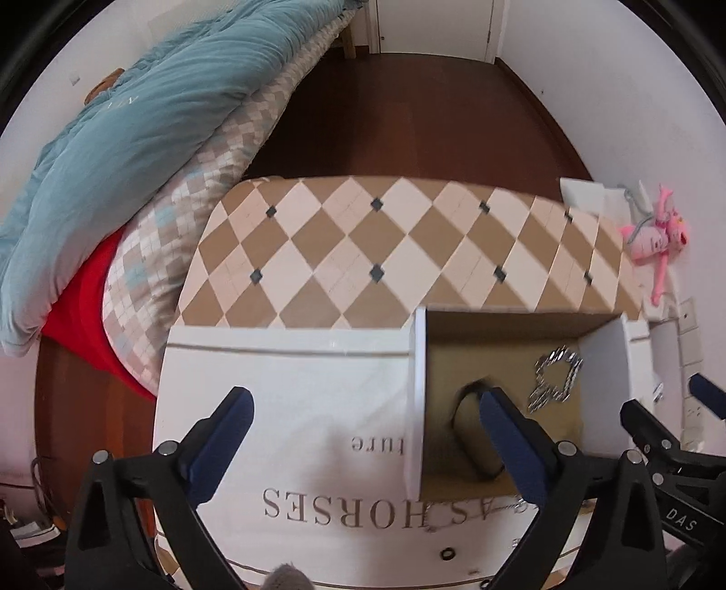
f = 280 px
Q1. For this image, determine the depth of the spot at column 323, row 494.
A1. 19.3 cm

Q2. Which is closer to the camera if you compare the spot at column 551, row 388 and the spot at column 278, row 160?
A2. the spot at column 551, row 388

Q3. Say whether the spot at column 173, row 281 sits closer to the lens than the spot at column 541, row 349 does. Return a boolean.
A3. false

